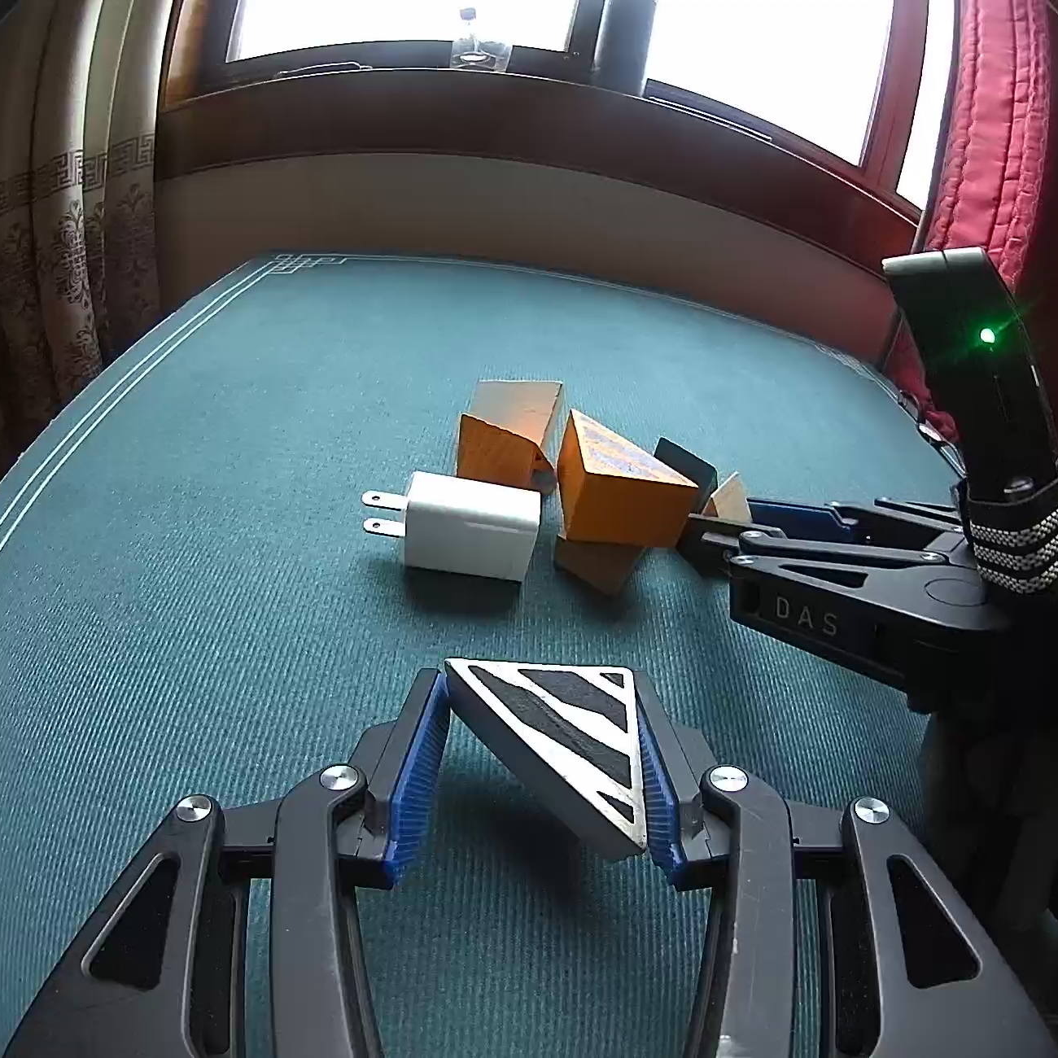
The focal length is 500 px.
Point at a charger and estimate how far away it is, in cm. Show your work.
Position in the image: (469, 526)
Edges: (441, 570), (456, 477)
Size in pixels = sqrt((456 - 441)**2 + (570 - 477)**2) = 94 px
Real size ~ 3.1 cm
Depth = focal length * real size / size in pixels = 500 * 3.1 / 94 = 16.5 cm
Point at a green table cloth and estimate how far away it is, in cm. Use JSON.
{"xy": [123, 570], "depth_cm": 14.3}
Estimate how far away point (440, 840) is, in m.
0.111
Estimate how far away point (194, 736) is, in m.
0.113
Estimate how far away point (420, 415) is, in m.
0.239
